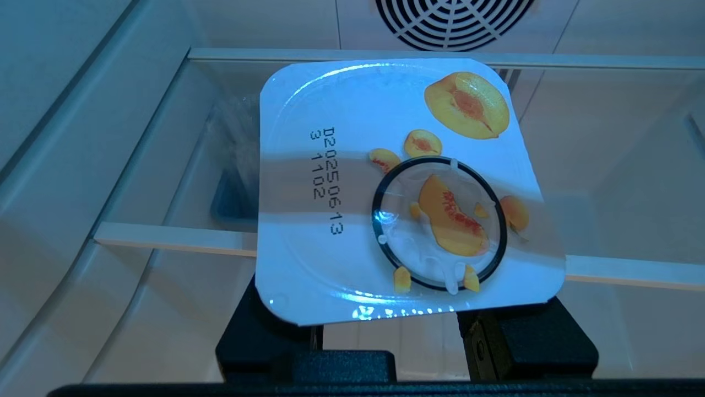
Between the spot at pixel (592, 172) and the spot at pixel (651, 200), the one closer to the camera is the spot at pixel (651, 200).
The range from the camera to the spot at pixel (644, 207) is 0.23 metres.
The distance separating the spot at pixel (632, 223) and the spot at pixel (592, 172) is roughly 0.05 metres.
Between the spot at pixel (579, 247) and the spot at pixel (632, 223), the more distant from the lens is the spot at pixel (579, 247).
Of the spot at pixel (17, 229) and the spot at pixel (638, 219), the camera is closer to the spot at pixel (17, 229).
